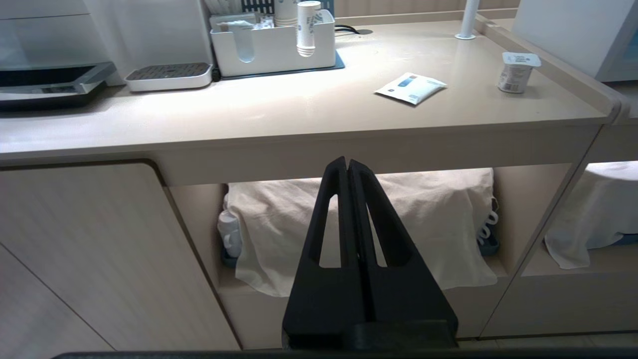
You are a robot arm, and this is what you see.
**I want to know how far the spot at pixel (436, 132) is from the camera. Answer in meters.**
0.567 meters

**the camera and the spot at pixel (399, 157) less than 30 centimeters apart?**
nope

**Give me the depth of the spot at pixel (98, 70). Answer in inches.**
28.0 inches

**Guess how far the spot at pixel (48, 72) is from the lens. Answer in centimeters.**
71.3 centimeters

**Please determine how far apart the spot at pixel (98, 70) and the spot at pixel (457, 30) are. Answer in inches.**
38.8 inches

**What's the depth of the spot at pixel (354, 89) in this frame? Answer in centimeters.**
69.5 centimeters

